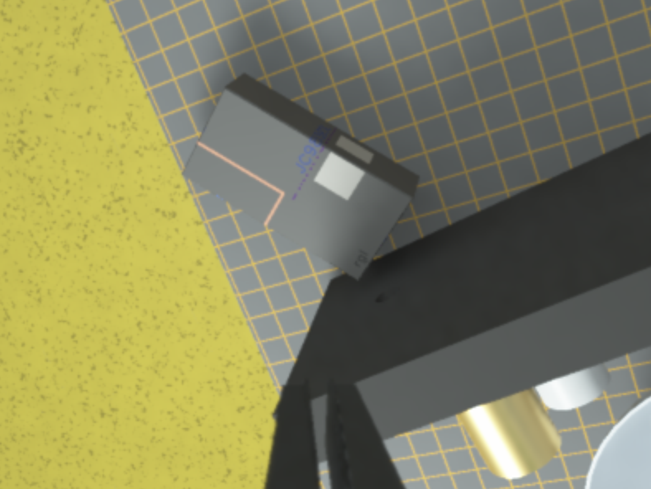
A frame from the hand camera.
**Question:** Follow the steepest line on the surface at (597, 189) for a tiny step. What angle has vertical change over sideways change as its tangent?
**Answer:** 90°.

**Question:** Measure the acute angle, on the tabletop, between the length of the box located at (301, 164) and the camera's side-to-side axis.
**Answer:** 29°.

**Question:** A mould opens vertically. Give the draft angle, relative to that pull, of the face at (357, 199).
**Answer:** 90°.

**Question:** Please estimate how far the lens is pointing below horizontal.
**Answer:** 65°.

